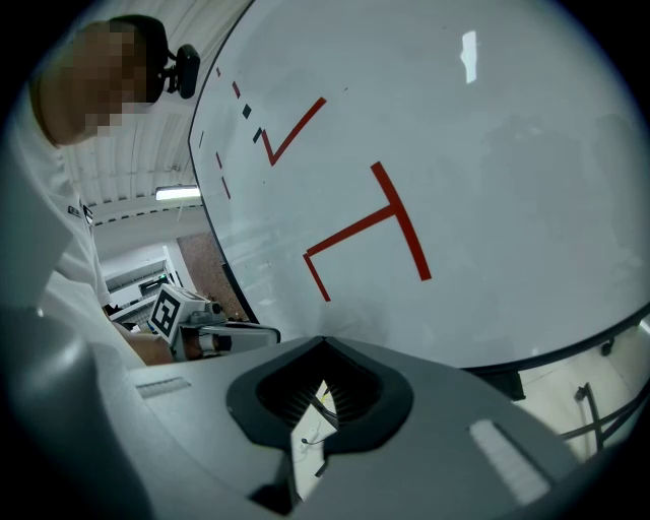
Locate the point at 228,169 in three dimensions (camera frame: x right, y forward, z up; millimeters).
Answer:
(-221, 280, 204)

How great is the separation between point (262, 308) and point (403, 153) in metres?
0.450

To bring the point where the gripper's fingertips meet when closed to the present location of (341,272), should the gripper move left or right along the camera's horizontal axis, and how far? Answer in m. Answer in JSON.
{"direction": "right", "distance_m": 0.027}

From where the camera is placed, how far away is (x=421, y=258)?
0.134 metres

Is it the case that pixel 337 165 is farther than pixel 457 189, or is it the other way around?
pixel 337 165

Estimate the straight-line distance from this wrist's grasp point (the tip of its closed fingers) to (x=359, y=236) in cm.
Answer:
10.7

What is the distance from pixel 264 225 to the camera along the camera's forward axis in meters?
0.262

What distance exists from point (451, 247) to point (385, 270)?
70mm

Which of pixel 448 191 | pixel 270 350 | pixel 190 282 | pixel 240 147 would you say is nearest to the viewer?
pixel 270 350

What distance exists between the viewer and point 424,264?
0.440 feet

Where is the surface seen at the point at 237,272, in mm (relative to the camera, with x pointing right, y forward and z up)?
(-274, 431, -40)

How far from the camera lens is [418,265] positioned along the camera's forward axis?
0.451 feet

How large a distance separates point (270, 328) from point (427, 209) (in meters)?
0.229

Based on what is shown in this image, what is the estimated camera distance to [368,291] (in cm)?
18.4

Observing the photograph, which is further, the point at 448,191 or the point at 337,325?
the point at 337,325

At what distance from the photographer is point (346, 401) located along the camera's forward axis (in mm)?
74

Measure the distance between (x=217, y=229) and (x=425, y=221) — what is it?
528 millimetres

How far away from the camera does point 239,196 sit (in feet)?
0.930

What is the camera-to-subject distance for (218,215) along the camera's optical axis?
38.4cm

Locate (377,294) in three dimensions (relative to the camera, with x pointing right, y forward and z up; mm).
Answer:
(61, 176, -41)

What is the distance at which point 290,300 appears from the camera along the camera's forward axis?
0.970 ft

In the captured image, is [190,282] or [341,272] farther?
[190,282]

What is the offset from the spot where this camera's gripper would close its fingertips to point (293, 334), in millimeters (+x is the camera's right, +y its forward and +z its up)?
(-76, 245, -132)

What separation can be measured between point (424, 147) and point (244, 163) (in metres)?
0.288

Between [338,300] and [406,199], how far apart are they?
0.513 ft

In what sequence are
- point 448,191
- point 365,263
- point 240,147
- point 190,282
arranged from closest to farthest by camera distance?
point 448,191 < point 365,263 < point 240,147 < point 190,282

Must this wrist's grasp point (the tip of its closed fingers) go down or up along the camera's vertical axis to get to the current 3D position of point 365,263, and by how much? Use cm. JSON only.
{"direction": "up", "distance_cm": 4.9}
